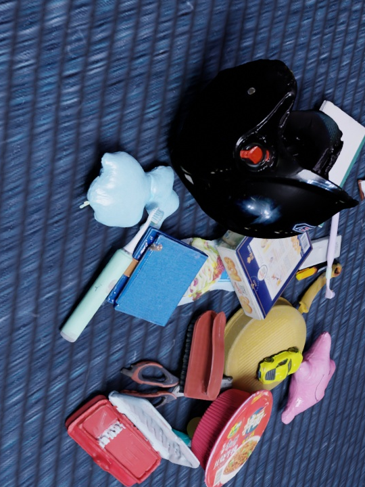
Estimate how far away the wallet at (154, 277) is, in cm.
92.0
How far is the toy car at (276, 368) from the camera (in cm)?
115.7
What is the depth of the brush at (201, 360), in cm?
102.0
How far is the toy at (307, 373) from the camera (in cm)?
129.0
